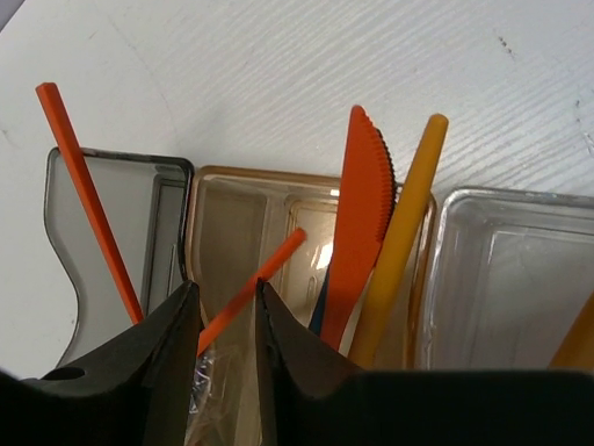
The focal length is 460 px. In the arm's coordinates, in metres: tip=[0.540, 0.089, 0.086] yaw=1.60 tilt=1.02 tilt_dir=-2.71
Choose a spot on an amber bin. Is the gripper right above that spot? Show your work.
Amber bin: pixel (247, 211)
Spot straight below the gripper: (312, 282)
Error right in the picture ~ -0.021 m
Error up in the picture ~ 0.031 m
Picture right, in the arm's axes = (cos(yaw), sin(yaw)) = (cos(1.60), sin(1.60)) = (-0.029, 1.000)
Picture up, in the arm's axes = (-sin(yaw), cos(yaw)) = (-1.000, -0.029)
Move = error right * picture right + error up * picture up = -0.021 * (-0.029, 1.000) + 0.031 * (-1.000, -0.029) = (-0.030, -0.022) m
Target = tip + move = (0.540, 0.089) + (-0.030, -0.022) = (0.510, 0.067) m
Length of the move = sqrt((-0.030)**2 + (-0.022)**2) = 0.037 m
Lined up (within 0.02 m)? 0.037 >= 0.02, so no
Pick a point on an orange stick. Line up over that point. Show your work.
Orange stick: pixel (49, 93)
Spot straight below the gripper: (312, 282)
Error right in the picture ~ -0.067 m
Error up in the picture ~ 0.071 m
Picture right, in the arm's axes = (cos(yaw), sin(yaw)) = (cos(1.60), sin(1.60)) = (-0.029, 1.000)
Picture up, in the arm's axes = (-sin(yaw), cos(yaw)) = (-1.000, -0.029)
Move = error right * picture right + error up * picture up = -0.067 * (-0.029, 1.000) + 0.071 * (-1.000, -0.029) = (-0.069, -0.069) m
Target = tip + move = (0.540, 0.089) + (-0.069, -0.069) = (0.471, 0.020) m
Length of the move = sqrt((-0.069)**2 + (-0.069)**2) = 0.098 m
Lined up before the move (within 0.02 m)? 0.098 >= 0.02, so no
